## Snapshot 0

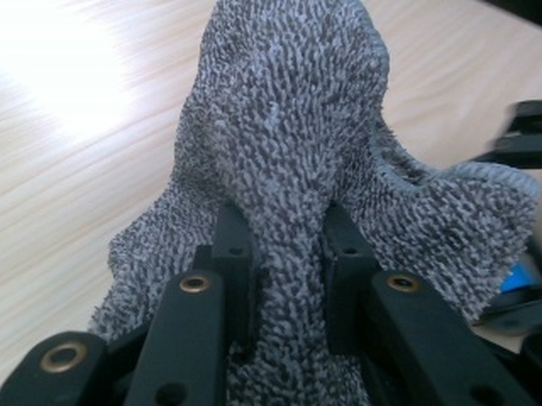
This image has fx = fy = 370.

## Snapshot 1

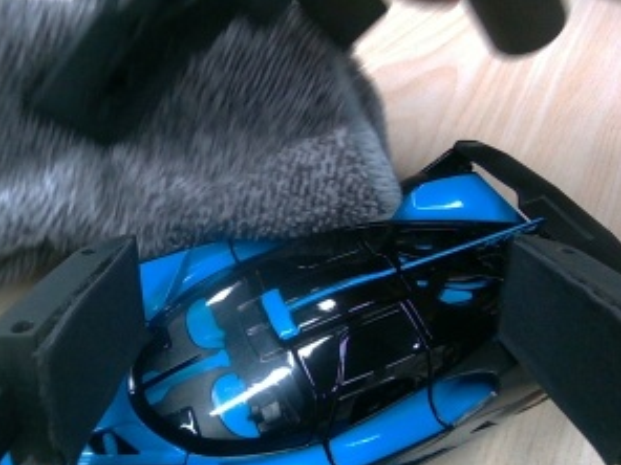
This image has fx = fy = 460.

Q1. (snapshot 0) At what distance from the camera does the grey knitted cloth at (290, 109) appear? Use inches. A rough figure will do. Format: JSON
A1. {"estimate_in": 4}

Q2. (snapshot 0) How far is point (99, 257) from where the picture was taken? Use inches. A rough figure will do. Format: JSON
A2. {"estimate_in": 7}

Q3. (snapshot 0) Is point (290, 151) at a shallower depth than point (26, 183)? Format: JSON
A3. {"estimate": true}

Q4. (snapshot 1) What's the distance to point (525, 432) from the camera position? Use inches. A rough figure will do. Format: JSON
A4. {"estimate_in": 5}

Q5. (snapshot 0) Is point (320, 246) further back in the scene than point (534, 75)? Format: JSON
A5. {"estimate": false}

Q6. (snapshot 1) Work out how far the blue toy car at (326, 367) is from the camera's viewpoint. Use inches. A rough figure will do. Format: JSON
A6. {"estimate_in": 4}

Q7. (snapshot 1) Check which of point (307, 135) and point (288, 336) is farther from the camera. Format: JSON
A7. {"estimate": "point (307, 135)"}

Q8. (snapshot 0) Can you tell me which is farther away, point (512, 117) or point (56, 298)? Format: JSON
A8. {"estimate": "point (512, 117)"}

